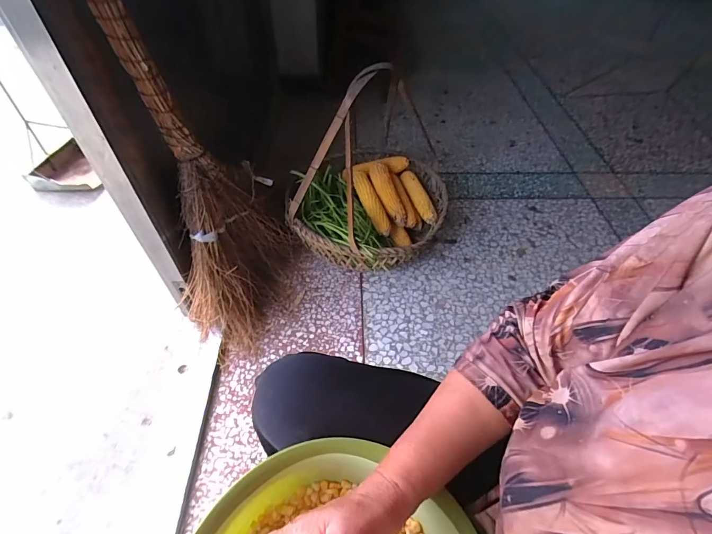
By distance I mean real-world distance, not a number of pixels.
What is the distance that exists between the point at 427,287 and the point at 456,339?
0.175 metres

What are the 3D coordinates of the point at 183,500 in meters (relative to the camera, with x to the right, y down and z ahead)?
(-0.332, 0.451, 0.708)

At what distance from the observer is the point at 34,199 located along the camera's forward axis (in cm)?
128.8

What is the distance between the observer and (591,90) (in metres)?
2.140

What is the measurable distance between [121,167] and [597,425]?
68.0 centimetres

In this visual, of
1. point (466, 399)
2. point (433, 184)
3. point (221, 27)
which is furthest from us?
point (221, 27)

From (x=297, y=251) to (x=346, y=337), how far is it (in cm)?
30.6

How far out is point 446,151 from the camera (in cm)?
148.5

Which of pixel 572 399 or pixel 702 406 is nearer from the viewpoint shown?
pixel 702 406

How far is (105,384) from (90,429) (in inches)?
4.32

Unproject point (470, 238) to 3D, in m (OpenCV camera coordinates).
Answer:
(0.369, -0.093, 1.188)

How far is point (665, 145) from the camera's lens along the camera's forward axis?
5.542 feet

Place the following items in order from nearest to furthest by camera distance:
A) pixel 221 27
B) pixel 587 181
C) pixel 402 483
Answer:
pixel 402 483, pixel 221 27, pixel 587 181

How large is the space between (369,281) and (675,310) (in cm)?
86.0

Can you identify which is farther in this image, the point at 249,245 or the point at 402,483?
the point at 249,245

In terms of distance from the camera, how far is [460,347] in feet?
3.055

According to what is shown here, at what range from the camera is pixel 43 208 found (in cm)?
127.9

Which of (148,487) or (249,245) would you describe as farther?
(249,245)

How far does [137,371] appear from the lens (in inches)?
37.58

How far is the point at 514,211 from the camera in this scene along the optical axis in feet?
4.240

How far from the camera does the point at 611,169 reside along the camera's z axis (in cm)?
152.6

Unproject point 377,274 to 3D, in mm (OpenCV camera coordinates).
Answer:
(64, 22, 1062)

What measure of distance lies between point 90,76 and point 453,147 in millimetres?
1278
